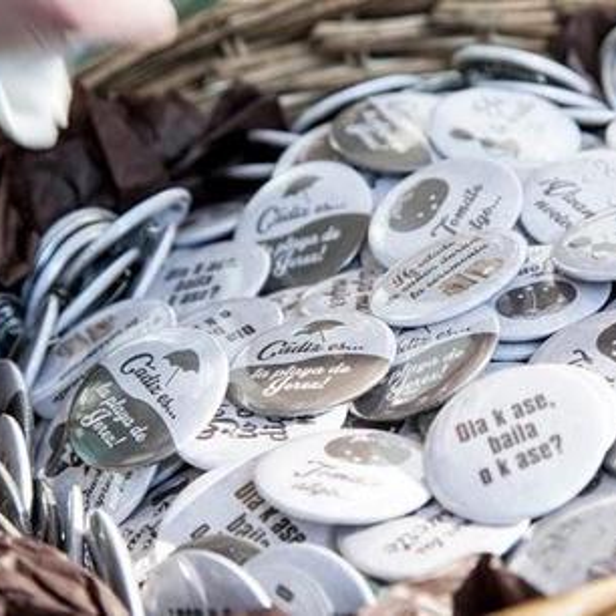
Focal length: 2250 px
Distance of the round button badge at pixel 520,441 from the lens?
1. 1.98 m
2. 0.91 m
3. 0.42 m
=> 3
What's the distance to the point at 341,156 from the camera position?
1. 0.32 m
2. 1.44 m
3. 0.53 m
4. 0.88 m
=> 3
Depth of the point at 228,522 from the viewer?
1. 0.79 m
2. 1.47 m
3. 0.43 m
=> 3
